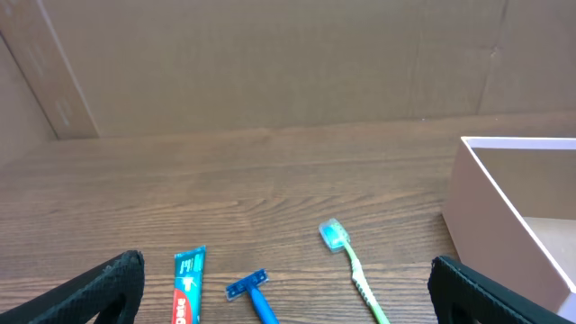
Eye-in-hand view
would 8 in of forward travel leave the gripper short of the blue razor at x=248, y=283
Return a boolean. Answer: false
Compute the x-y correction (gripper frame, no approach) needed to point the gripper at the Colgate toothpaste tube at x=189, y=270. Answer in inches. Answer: left 3.9 in, down 6.0 in
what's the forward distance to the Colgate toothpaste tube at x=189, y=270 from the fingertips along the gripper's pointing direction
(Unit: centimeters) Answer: 14.2 cm
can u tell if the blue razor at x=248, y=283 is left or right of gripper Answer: left
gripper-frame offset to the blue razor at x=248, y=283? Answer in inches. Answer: left 1.4 in, down 5.9 in, forward 4.9 in
